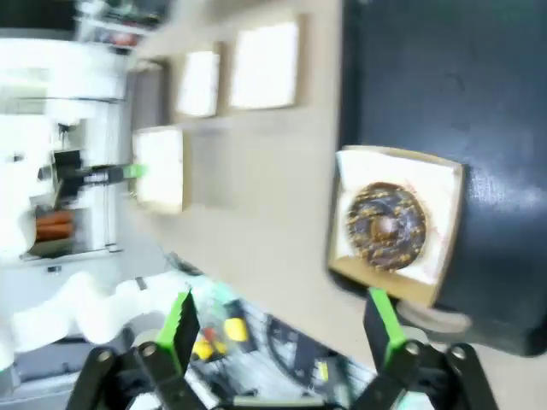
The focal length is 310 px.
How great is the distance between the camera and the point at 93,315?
0.70 m

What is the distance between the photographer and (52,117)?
2961mm

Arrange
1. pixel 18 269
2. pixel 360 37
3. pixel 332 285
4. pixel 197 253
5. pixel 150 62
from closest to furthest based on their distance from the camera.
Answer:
pixel 360 37 → pixel 332 285 → pixel 197 253 → pixel 150 62 → pixel 18 269

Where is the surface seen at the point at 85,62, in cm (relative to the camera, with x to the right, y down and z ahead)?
(-237.5, -187.5, 308.3)

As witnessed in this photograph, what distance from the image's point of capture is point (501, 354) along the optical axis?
0.24 meters

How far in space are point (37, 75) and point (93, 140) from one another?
3.855 ft

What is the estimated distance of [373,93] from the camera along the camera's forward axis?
330mm

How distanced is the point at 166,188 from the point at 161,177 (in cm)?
2.3

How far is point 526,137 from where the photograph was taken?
21.8 cm

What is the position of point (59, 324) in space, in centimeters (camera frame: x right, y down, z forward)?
(-57.9, 30.4, 65.5)

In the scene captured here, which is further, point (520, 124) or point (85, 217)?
point (85, 217)

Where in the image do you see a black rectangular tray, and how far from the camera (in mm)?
(479, 85), 244 mm

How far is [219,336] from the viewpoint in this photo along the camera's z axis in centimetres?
87.8

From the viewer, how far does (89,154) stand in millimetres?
3388

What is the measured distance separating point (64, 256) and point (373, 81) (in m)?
4.12

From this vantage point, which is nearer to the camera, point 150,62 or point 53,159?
point 53,159

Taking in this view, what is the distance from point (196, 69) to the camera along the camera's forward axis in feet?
1.94

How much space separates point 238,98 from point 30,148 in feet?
12.23
